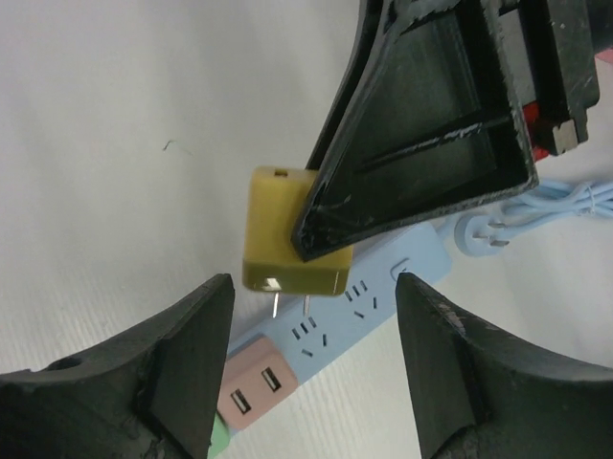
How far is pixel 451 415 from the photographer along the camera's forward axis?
87 millimetres

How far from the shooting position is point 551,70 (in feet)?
0.374

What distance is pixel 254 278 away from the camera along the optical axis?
0.501 ft

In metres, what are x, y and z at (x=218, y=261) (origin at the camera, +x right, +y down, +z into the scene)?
(-0.058, 0.021, 0.278)

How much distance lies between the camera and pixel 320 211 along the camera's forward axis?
139 mm

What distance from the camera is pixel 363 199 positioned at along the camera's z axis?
5.44 inches

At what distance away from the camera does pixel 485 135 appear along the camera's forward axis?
5.05 inches

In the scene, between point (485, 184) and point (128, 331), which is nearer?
point (128, 331)

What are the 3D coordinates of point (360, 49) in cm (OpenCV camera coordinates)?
(2.0, -6.7, 15.3)

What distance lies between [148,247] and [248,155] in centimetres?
9.0

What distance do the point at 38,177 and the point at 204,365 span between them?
20.8 cm

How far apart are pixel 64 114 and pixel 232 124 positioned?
103 mm

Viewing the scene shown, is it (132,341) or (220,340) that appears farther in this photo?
(220,340)

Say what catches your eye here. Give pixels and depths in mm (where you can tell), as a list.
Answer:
- pink plug (253, 384): 204 mm
- light-blue socket strip (391, 279)

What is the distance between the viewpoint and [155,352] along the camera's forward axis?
0.082 m

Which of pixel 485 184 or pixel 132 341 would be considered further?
pixel 485 184

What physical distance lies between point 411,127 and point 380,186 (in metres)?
0.021

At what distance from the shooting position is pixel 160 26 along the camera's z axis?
0.282 metres
